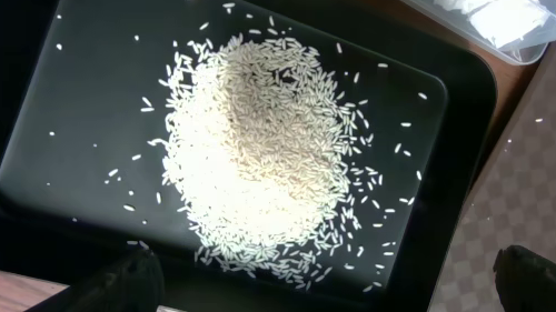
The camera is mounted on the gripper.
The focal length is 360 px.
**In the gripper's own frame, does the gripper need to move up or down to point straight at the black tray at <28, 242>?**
Move down.

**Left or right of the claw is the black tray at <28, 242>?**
Hmm, left.

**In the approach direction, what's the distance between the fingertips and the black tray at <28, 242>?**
The black tray at <28, 242> is 8 cm ahead.

